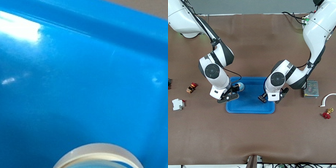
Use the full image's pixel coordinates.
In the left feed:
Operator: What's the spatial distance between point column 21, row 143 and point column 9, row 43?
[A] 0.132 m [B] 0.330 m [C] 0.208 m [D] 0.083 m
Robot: D
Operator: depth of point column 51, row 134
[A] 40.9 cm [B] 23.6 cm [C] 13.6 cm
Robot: B
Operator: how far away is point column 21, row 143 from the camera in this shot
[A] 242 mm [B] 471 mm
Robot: A
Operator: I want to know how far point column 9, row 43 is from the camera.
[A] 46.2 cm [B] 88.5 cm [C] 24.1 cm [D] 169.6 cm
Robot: C
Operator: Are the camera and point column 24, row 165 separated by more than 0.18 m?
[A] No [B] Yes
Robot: B
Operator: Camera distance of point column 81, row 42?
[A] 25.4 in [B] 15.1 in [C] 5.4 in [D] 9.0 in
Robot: D
